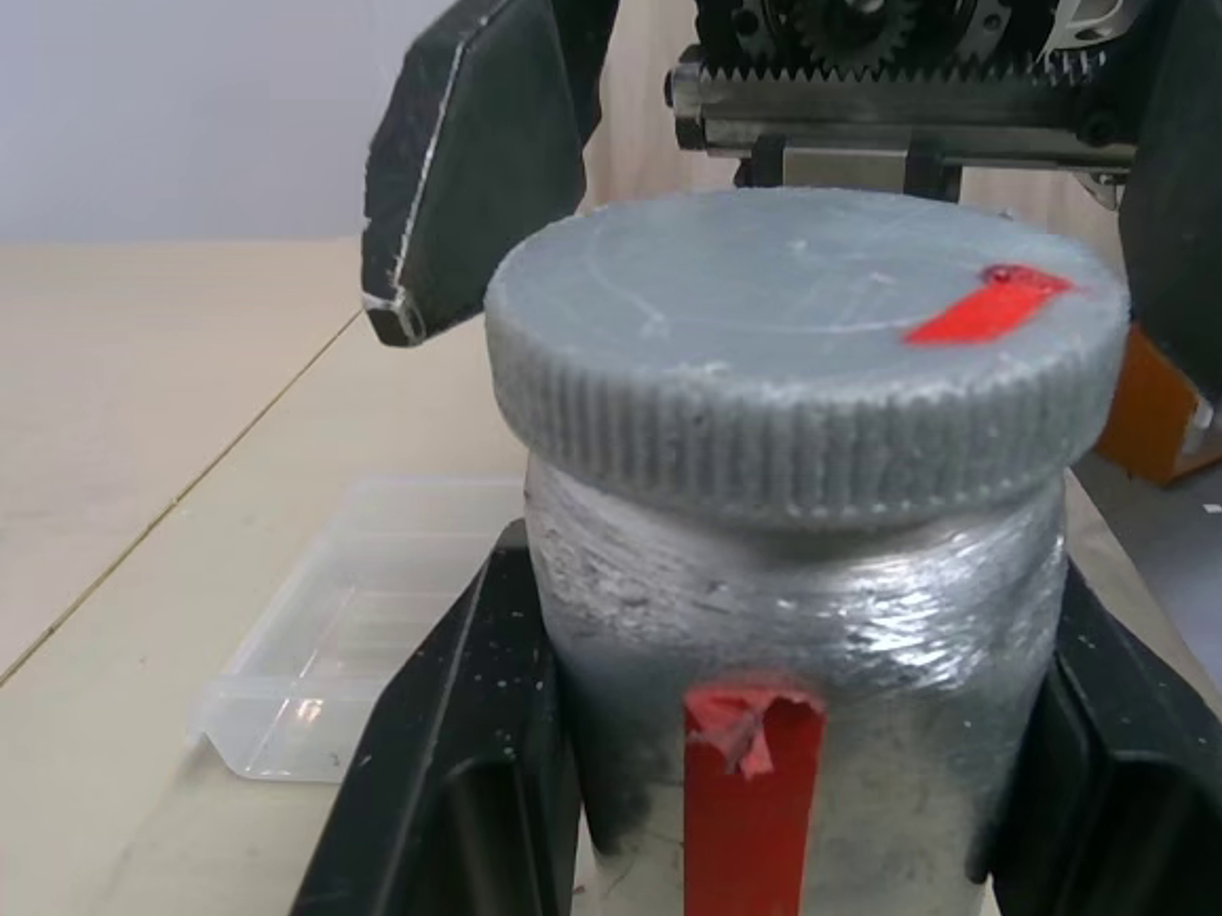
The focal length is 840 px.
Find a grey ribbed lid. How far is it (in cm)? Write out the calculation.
Location: (786, 307)
Endpoints: (492, 357), (1119, 357)
Apparent span = 1119 - 492 = 627 px
True span ~ 4.3 cm
Distance = focal length * true span / apparent span = 840 * 4.3 / 627 = 5.8 cm
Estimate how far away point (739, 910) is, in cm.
6.7
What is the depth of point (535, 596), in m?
0.072
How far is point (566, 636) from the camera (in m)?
0.065
